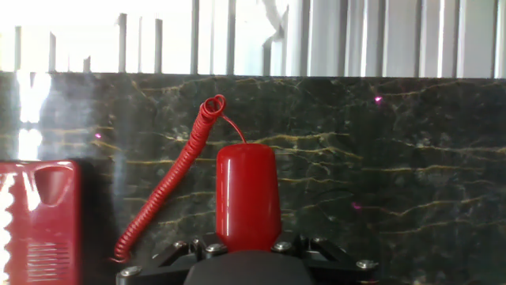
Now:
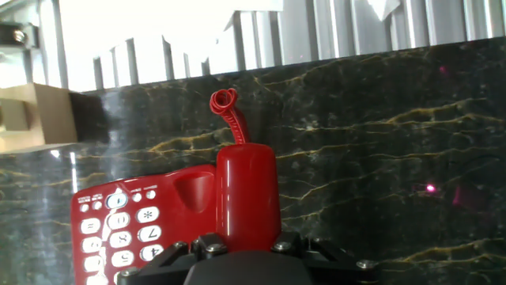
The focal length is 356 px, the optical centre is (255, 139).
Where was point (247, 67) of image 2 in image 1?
[127, 70]
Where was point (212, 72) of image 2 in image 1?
[92, 70]
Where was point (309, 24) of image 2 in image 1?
[192, 37]
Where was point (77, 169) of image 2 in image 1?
out of view
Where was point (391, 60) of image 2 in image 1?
[265, 85]
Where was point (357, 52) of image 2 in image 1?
[234, 72]
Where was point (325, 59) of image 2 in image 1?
[202, 74]
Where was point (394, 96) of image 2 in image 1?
[262, 119]
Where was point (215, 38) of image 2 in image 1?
[99, 37]
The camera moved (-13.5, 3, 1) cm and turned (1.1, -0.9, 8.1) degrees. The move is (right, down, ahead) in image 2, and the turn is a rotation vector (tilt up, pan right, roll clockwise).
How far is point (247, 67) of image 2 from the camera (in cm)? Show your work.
Match in image 1: (127, 70)
Lens distortion: small
Corrected for the turn = (127, 70) rotated by (-1.1, 0.9, -8.1) degrees = (126, 96)
Parallax in x = 126 - 247 = -121 px
Pixels from centre = 126 - 255 = -129 px
Depth = (focal length * move right - pixels from centre * move ahead) / parallax = (356 * (-13.5) - (-129) * 1) / (-121) = (-4806 - (-129)) / (-121) = -4677 / (-121) = 38.7 cm
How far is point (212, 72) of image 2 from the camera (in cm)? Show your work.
Match in image 1: (92, 70)
Lens distortion: small
Corrected for the turn = (92, 70) rotated by (-1.1, 0.9, -8.1) degrees = (92, 100)
Parallax in x = 92 - 212 = -120 px
Pixels from centre = 92 - 255 = -163 px
Depth = (focal length * move right - pixels from centre * move ahead) / parallax = (356 * (-13.5) - (-163) * 1) / (-120) = (-4806 - (-163)) / (-120) = -4643 / (-120) = 38.7 cm
